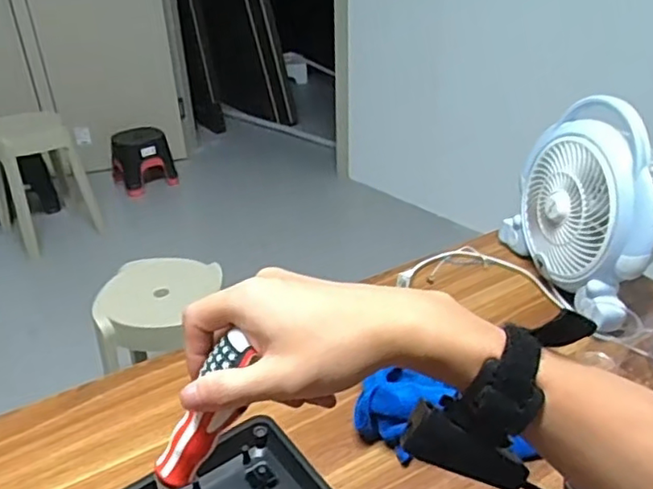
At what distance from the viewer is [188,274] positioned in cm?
139.9

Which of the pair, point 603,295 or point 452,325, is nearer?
point 452,325

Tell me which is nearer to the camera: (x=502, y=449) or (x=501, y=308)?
(x=502, y=449)

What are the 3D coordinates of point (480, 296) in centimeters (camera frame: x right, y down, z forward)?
(22.1, 7.5, 86.0)

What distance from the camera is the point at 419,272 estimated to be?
0.879 m

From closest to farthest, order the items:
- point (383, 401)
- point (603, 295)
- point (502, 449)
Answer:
point (502, 449) < point (383, 401) < point (603, 295)

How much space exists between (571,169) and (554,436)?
1.825ft

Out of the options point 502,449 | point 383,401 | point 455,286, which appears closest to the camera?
point 502,449

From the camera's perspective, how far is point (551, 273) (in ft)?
2.709

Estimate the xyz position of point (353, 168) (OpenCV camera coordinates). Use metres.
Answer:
(0.129, -0.366, 2.917)

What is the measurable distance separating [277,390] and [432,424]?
0.094 metres

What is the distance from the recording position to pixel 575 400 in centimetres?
30.5

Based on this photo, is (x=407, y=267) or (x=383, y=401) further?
(x=407, y=267)

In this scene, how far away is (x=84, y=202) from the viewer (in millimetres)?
2436

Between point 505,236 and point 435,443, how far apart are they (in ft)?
2.117

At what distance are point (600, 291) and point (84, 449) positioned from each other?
620mm

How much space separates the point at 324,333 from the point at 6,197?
2374 millimetres

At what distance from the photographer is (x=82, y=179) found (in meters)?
2.385

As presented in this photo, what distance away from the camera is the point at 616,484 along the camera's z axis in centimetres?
30.3

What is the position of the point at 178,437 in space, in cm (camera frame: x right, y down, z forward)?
(-8.7, 11.4, 36.5)

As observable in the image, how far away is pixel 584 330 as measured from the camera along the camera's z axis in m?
0.317

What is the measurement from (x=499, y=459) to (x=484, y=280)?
56.2 cm

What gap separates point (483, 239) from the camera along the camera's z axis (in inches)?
38.72
